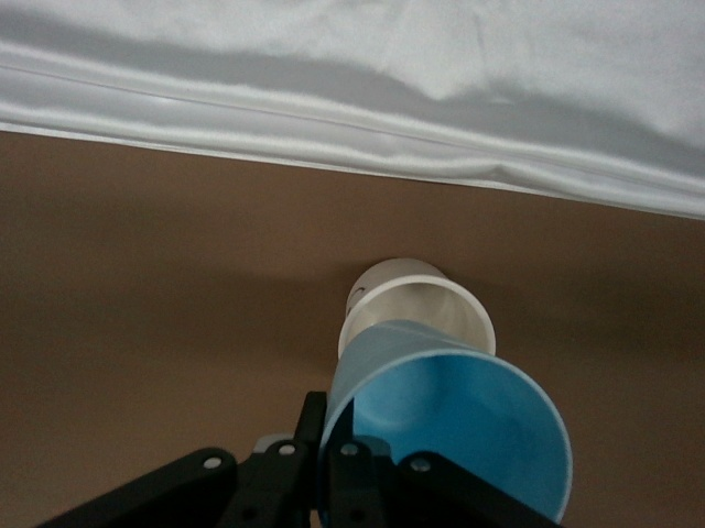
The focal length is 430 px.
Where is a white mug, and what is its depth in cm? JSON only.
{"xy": [409, 311], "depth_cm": 33.5}
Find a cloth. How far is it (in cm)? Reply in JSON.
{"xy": [362, 77], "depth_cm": 29.3}
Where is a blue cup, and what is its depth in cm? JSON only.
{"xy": [453, 425], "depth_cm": 19.1}
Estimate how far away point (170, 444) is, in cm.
35.8
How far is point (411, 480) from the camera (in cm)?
10.5
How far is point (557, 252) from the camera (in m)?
0.327
